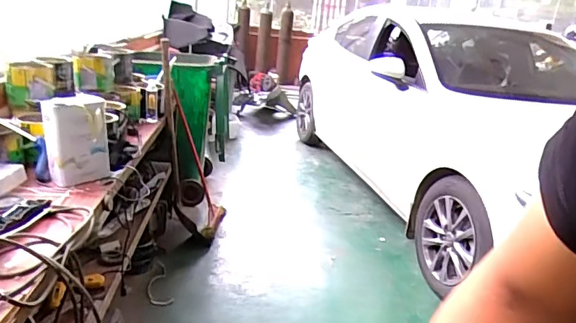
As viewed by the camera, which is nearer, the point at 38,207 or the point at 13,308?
the point at 13,308

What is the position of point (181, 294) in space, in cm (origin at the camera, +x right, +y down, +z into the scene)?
(-48.6, 61.0, 210.3)

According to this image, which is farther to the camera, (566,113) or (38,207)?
(566,113)

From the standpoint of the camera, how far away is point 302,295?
7.304ft

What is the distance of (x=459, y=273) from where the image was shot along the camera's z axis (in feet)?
7.226

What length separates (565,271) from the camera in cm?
33.3

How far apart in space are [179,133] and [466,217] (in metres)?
1.582

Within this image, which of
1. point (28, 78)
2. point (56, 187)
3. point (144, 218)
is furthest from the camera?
point (144, 218)

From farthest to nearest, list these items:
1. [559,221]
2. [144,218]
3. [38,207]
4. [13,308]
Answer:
[144,218]
[38,207]
[13,308]
[559,221]

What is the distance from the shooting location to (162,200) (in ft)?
8.322

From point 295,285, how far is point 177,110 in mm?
1110

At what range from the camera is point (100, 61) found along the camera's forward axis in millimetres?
2044

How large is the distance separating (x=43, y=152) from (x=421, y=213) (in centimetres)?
178.4

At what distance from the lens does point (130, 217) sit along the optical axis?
6.372 ft

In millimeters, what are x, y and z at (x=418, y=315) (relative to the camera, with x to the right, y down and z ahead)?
(607, 721, 2149)

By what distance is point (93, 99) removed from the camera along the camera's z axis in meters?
1.449

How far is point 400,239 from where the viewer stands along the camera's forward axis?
2.865 meters

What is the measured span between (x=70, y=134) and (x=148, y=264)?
95.8 cm

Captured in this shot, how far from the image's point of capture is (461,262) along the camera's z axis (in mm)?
2186

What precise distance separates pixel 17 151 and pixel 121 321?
74.0 cm

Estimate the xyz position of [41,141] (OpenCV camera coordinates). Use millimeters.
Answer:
(-814, -66, 1519)

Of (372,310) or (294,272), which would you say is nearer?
(372,310)

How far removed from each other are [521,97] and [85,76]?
6.848ft
